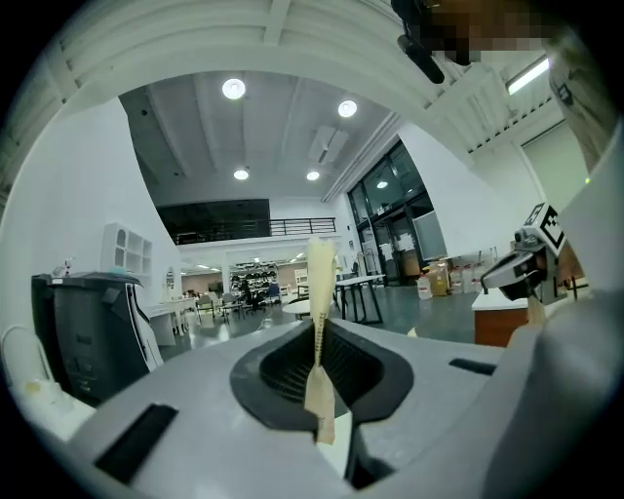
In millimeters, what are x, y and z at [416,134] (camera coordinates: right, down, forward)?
(2794, -3063, 2881)

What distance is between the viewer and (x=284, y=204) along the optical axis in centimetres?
688.1

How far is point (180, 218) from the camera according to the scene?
5952mm

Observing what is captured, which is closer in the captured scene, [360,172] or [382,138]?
[382,138]

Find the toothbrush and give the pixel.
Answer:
(318, 283)

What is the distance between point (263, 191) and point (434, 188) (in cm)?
656.9

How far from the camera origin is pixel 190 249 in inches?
192.96

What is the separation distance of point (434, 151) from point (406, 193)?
5.168 feet

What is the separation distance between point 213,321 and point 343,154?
25.432 feet

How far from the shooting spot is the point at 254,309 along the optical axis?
186.06 inches

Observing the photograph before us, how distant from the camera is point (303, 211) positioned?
7.164m

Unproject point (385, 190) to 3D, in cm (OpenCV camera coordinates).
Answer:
(265.1, -211.6, 487.5)

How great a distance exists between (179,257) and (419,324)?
5.700m

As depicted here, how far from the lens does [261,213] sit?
7048 mm

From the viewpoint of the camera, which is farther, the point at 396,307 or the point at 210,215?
the point at 210,215

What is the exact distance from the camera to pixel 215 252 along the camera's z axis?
5.265 meters

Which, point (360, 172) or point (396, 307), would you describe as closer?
point (396, 307)

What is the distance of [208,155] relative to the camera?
4.647 meters
